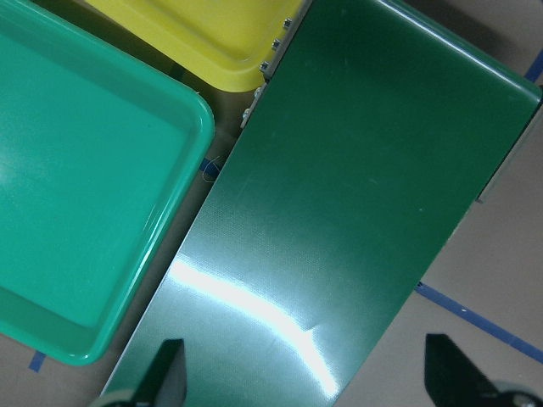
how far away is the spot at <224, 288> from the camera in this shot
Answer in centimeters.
26.6
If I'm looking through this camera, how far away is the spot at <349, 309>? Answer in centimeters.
26.6
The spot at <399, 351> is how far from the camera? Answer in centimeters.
34.9
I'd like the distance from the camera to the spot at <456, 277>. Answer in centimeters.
33.4
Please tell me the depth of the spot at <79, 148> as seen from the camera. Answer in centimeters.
31.5
